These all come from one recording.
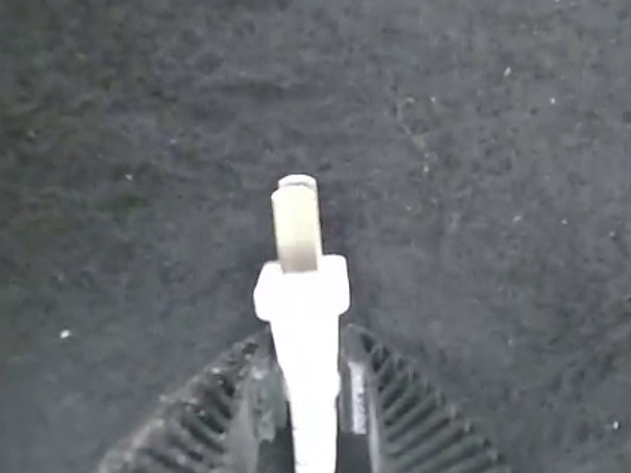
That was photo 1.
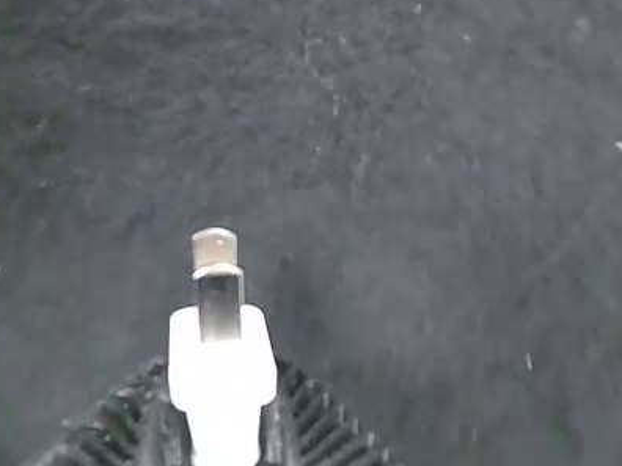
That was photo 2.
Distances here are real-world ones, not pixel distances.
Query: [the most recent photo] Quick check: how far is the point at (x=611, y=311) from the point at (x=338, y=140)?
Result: 68 mm.
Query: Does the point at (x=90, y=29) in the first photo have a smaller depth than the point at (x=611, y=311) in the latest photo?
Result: Yes.
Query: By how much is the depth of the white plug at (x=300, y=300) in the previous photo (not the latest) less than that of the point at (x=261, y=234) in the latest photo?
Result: 21 mm.
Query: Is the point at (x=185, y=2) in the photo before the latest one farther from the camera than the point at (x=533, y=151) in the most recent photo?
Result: No.
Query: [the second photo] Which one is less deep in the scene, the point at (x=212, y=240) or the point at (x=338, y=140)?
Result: The point at (x=212, y=240).
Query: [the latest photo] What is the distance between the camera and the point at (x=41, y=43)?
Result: 119 mm.
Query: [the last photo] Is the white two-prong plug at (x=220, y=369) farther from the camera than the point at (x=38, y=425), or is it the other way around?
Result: The point at (x=38, y=425).
